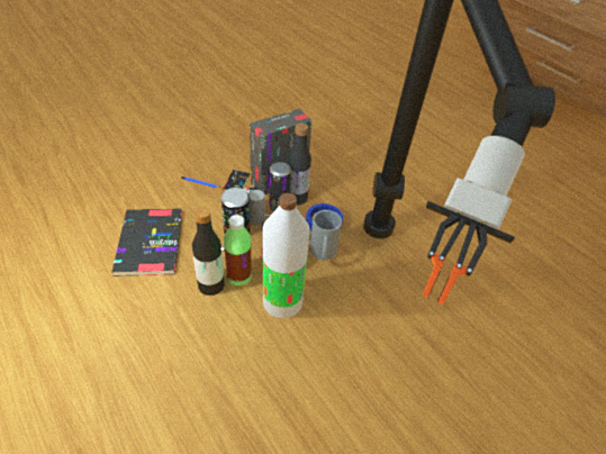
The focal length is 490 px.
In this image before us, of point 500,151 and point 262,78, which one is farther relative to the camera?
point 262,78

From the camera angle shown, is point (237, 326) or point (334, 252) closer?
point (237, 326)

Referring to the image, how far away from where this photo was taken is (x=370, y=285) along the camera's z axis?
113.8cm

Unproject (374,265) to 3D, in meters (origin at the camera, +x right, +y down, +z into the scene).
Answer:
(0.173, 0.093, 1.182)

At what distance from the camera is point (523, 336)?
42.03 inches

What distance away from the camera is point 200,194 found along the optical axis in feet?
4.33

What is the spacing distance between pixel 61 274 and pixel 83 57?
103.7 cm

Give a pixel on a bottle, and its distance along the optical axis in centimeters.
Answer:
(237, 252), 103.4 centimeters

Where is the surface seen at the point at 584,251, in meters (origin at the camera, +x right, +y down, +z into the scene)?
(0.719, 0.062, 1.258)

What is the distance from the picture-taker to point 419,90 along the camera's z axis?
926mm

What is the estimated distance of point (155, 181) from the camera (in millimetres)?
1345

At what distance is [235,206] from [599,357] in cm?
85.0

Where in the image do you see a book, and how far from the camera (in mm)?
(148, 243), 1168 mm

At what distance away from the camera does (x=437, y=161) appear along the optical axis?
4.874ft

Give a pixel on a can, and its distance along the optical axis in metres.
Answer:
(279,183), 1.210 metres

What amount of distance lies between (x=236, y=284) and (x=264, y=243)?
226mm

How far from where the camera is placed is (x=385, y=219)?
121.5cm

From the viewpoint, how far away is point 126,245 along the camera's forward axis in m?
1.16

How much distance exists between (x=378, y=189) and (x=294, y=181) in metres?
0.23

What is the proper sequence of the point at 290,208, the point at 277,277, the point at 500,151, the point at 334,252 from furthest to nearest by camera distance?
the point at 334,252 → the point at 277,277 → the point at 290,208 → the point at 500,151

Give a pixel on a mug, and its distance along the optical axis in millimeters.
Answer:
[325, 236], 1116 millimeters
